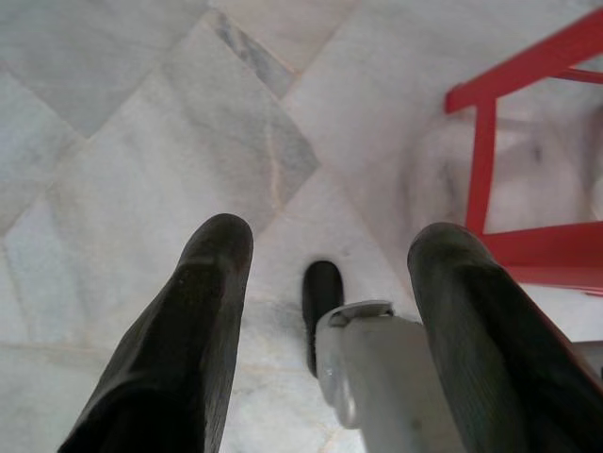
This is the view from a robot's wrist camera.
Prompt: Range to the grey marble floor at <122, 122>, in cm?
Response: 65.2 cm

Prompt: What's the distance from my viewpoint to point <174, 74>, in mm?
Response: 656 mm

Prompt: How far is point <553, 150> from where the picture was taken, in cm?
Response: 68.2 cm

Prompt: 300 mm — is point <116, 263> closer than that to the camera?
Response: no

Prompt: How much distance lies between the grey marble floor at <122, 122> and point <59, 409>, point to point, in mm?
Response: 501 mm

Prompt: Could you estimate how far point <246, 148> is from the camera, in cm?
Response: 65.8 cm

